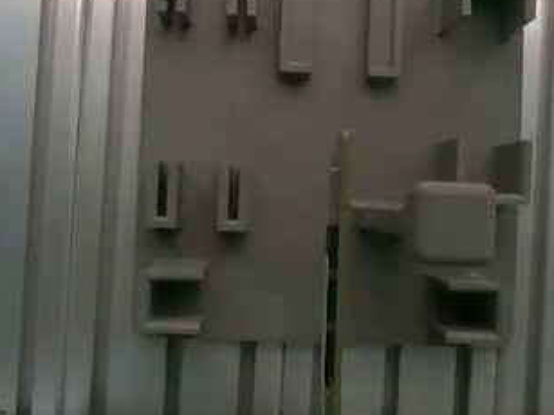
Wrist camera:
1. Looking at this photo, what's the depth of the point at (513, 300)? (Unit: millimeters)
393 millimeters
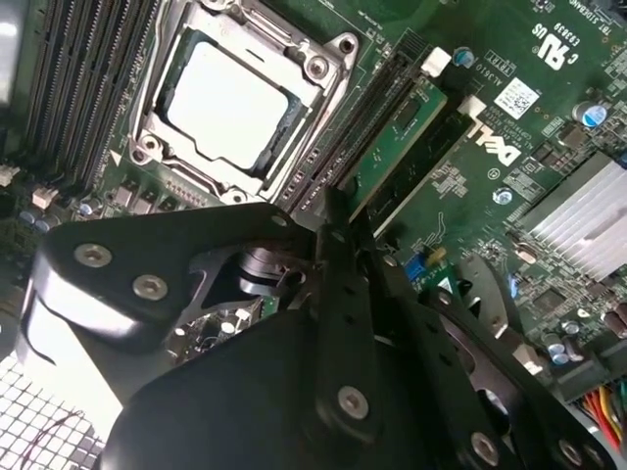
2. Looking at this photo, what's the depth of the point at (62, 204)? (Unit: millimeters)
193 millimeters
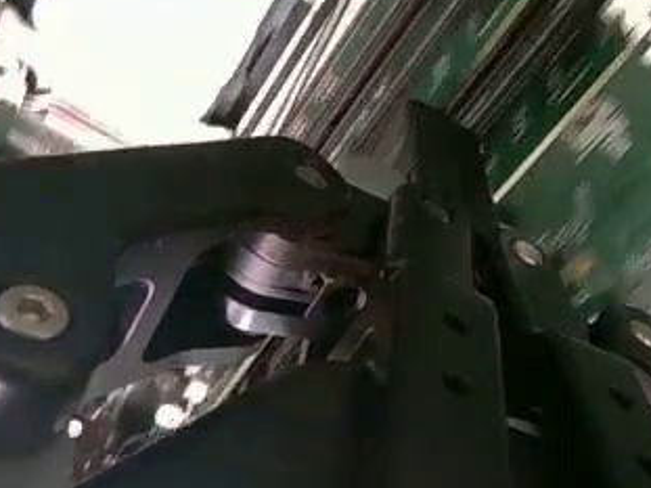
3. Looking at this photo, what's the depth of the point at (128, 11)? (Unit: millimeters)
176 millimeters
